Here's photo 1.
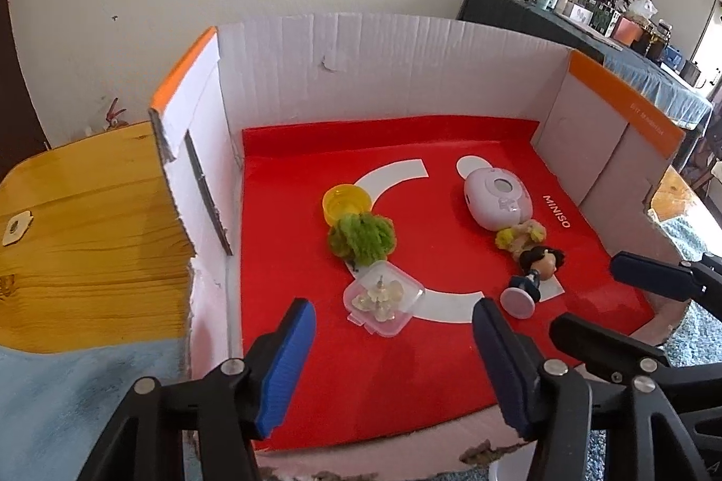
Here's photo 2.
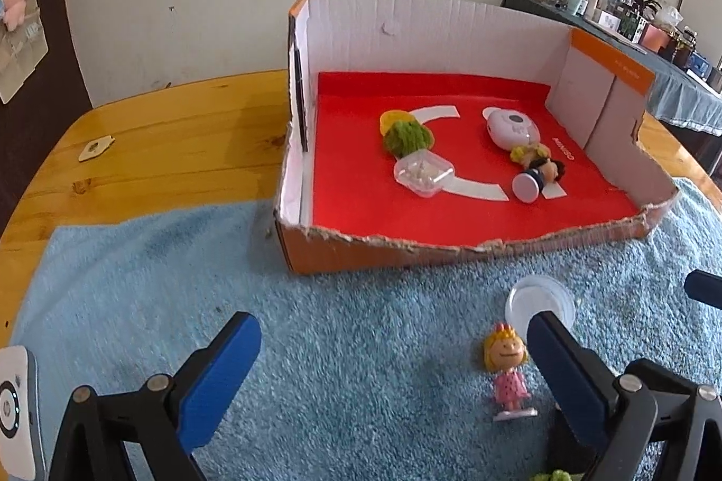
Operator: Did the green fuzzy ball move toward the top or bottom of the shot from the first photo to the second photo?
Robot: top
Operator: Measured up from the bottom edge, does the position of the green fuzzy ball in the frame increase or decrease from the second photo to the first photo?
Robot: decrease
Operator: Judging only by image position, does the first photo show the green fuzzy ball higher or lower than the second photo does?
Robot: lower
